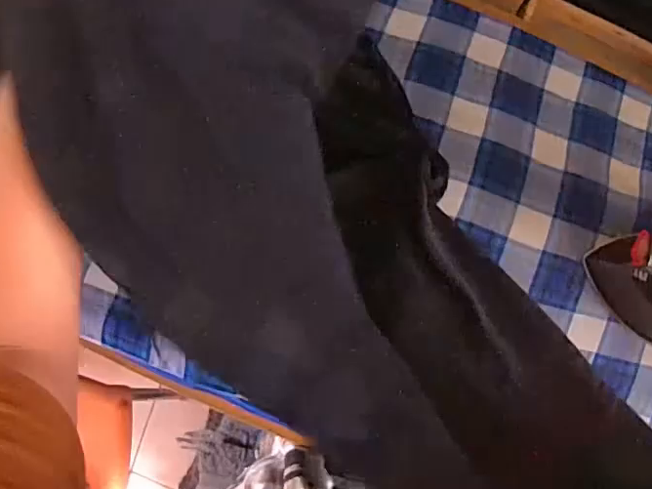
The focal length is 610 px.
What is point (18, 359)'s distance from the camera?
0.28 metres

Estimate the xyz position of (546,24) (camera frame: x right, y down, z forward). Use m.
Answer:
(0.280, -0.294, 0.715)

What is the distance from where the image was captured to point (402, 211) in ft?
1.95

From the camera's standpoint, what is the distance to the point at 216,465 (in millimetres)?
1213

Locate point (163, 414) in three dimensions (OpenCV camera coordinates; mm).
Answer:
(-371, 373, 1283)

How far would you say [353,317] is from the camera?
55.9cm

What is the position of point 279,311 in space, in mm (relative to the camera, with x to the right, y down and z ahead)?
(-44, 63, 565)

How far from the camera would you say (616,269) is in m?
0.63

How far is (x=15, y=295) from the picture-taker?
279mm

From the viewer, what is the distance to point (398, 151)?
60.9 centimetres

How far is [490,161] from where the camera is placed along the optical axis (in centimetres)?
65.3

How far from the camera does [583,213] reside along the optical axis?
2.114ft
